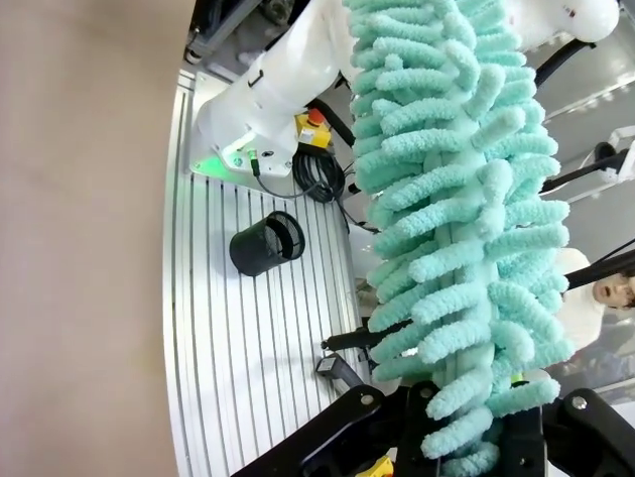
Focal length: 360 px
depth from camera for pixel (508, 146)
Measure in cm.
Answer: I'd estimate 10.5 centimeters.
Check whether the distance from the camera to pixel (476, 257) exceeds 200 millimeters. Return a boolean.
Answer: False
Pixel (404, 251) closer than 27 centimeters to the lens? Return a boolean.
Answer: True
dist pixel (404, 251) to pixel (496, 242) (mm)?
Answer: It comes to 29 millimeters.
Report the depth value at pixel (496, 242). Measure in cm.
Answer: It's about 10.0 centimeters away.
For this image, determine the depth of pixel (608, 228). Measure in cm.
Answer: Its depth is about 197.3 centimeters.
